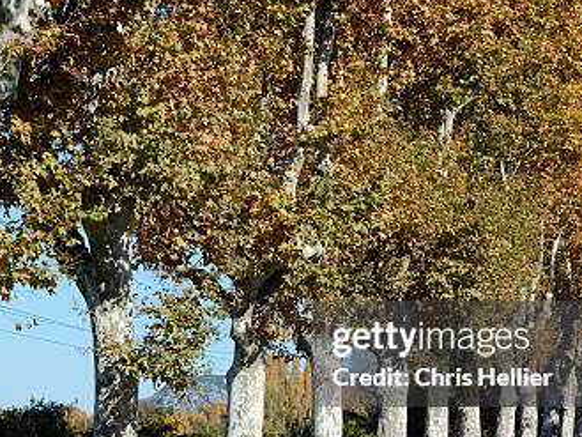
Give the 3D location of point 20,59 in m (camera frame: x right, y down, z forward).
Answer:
(-3.54, -2.08, 18.25)

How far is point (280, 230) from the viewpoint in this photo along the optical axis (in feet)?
80.0

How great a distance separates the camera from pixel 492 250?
3573cm

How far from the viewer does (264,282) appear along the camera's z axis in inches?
1063

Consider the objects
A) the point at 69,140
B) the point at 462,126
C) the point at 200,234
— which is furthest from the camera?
the point at 462,126

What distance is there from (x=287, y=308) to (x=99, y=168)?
9037mm

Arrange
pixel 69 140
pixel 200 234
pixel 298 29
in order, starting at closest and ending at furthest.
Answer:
1. pixel 69 140
2. pixel 200 234
3. pixel 298 29

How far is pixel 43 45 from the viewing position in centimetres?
1765

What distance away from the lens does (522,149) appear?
46448 mm

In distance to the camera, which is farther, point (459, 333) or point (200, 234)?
point (459, 333)

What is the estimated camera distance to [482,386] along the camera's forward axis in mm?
46981

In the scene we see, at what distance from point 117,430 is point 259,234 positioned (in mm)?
4335

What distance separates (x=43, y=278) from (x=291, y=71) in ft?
36.7

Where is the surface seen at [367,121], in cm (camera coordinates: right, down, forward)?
(146, -187, 2724)

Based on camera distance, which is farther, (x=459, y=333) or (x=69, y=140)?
(x=459, y=333)

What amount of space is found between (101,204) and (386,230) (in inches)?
409

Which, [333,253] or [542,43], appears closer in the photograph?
[333,253]

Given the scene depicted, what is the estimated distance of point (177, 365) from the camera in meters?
21.4

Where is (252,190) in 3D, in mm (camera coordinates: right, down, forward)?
(-649, -472, 23444)

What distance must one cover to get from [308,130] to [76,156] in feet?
25.3

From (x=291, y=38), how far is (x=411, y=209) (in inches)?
182

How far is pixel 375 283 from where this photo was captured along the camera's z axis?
35.5 meters

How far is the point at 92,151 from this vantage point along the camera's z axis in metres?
19.7
